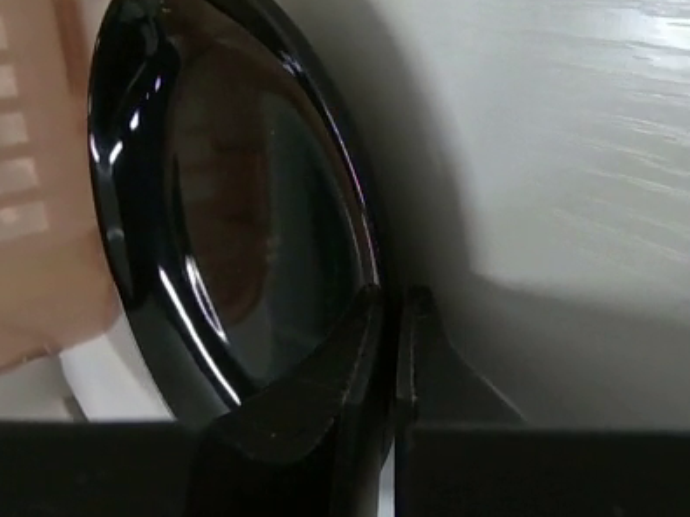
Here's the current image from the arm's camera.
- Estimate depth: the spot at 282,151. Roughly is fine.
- Roughly 17 centimetres.
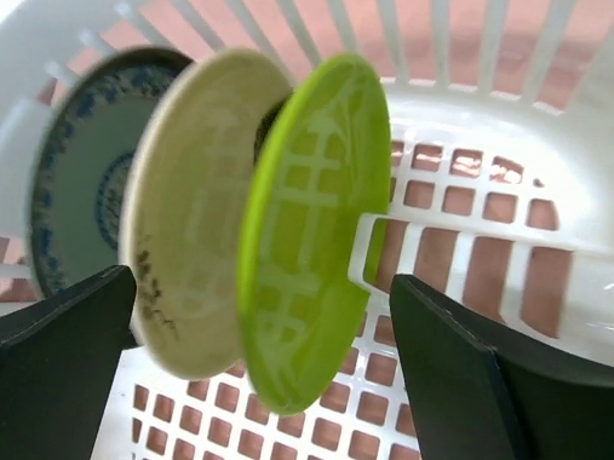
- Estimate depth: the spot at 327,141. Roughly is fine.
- Roughly 19 centimetres.
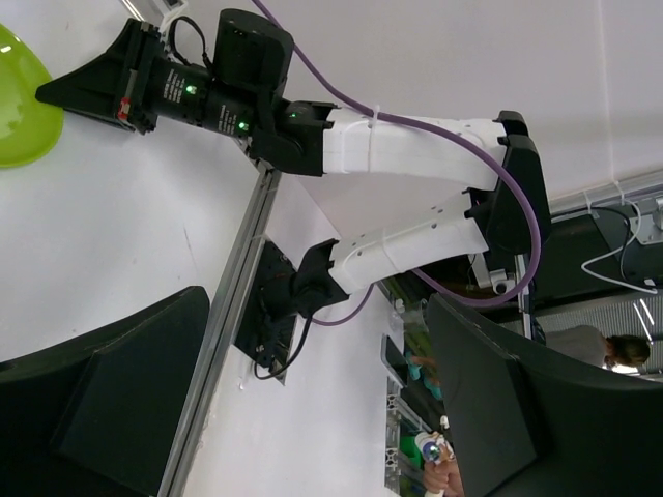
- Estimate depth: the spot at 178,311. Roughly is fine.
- Roughly 12 centimetres.
